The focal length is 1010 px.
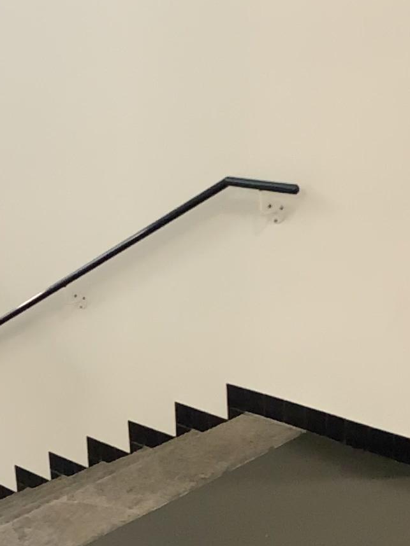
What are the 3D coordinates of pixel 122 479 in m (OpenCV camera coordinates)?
(-0.28, 0.69, 3.34)

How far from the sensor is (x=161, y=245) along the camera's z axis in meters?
4.02

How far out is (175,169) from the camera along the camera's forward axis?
152 inches

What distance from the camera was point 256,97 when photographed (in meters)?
3.50

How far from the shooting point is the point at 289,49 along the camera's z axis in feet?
11.0

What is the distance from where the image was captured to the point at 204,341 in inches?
155

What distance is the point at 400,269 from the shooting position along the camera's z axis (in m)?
3.25

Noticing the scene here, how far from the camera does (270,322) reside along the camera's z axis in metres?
3.68

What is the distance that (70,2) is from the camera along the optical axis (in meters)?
4.05

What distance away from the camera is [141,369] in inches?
167
